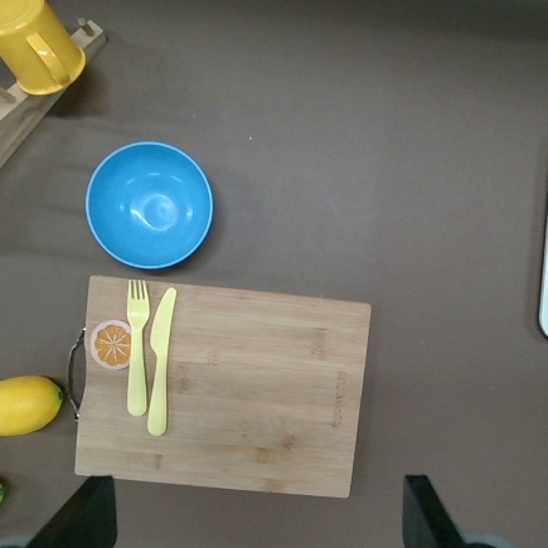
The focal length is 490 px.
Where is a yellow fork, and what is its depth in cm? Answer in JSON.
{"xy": [137, 289], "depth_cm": 56.1}
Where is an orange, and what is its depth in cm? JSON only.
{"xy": [108, 343], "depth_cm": 56.5}
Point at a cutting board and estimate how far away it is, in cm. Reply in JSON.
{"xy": [266, 365], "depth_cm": 57.7}
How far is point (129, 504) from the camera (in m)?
0.592
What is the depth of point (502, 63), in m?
0.581
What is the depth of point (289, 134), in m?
0.574
